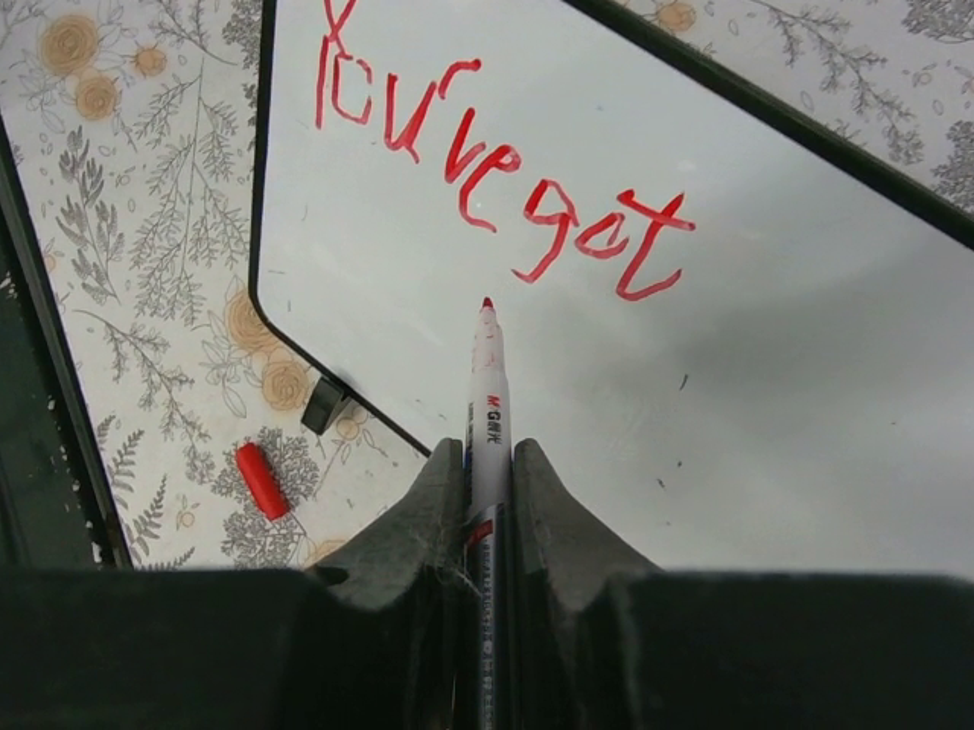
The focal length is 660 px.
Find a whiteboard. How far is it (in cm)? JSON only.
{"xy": [811, 399], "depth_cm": 19.8}
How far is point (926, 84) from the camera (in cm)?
33.1
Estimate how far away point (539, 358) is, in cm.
24.7
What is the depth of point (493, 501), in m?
0.120
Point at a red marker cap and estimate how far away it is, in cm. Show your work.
Position in the image: (261, 479)
Edge pixels: (242, 445), (278, 517)
Apparent span = √((278 − 242)² + (517 − 445)²) = 80 px
Real span ≈ 4.3 cm
Depth = focal length × real span / apparent span = 660 × 4.3 / 80 = 35.5 cm
